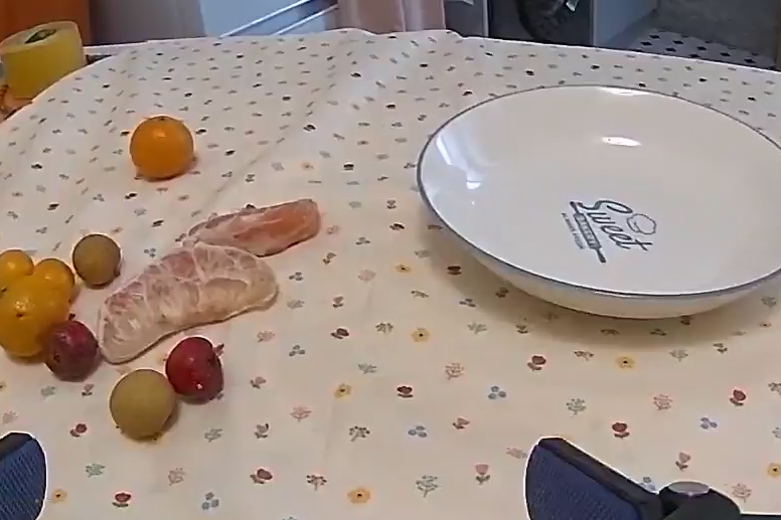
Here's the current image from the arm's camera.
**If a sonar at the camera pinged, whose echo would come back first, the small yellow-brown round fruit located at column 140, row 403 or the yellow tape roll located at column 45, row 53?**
the small yellow-brown round fruit

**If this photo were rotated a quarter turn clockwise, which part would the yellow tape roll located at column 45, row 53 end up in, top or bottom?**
top

